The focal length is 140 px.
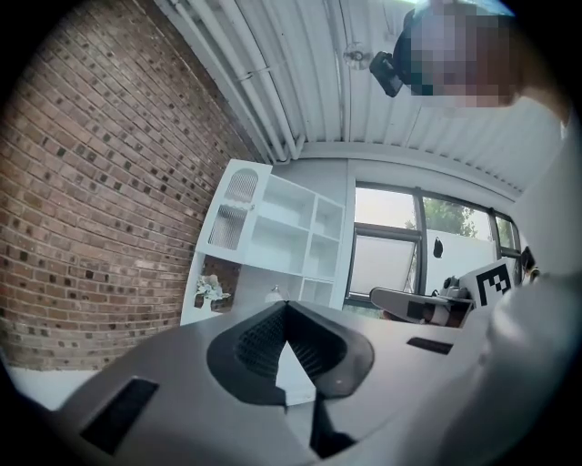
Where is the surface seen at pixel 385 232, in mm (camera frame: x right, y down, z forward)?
(1146, 9, 1448)

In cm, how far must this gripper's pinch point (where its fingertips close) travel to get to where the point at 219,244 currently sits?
78.9

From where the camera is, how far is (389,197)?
1601 mm

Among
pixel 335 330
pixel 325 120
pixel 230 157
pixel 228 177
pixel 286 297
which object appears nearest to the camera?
pixel 335 330

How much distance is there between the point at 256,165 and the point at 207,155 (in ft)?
1.418

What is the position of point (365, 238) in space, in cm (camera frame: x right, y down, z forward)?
(93.7, 8.9, 157.0)

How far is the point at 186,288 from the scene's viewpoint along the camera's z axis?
25.37 inches

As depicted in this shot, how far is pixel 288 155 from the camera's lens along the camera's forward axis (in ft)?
5.124

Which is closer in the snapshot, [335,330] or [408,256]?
[335,330]

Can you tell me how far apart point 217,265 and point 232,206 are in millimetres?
676

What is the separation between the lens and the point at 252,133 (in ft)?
4.235

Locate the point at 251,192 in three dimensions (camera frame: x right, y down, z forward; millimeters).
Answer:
(-246, -255, 853)

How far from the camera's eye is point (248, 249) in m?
1.047

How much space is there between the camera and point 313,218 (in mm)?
1014

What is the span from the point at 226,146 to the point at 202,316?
4.541 ft

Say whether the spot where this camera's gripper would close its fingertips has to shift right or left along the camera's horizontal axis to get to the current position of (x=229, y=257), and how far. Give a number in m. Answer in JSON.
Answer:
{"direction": "left", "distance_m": 0.349}

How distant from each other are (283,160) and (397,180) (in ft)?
5.026

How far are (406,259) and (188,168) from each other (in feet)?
7.686

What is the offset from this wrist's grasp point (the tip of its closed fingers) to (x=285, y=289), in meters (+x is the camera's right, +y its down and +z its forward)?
(-0.042, 0.415, 0.942)

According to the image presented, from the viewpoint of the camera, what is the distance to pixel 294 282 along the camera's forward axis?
101.0cm

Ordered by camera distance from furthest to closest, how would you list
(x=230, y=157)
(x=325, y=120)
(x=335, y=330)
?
1. (x=325, y=120)
2. (x=230, y=157)
3. (x=335, y=330)

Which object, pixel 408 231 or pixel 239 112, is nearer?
pixel 239 112

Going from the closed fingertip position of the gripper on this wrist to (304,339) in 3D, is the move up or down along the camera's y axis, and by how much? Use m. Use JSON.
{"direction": "down", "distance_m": 0.021}

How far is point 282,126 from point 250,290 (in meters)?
1.703

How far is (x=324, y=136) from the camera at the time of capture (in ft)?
5.039

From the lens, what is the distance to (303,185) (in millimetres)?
1601

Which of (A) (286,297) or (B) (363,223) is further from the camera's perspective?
(B) (363,223)
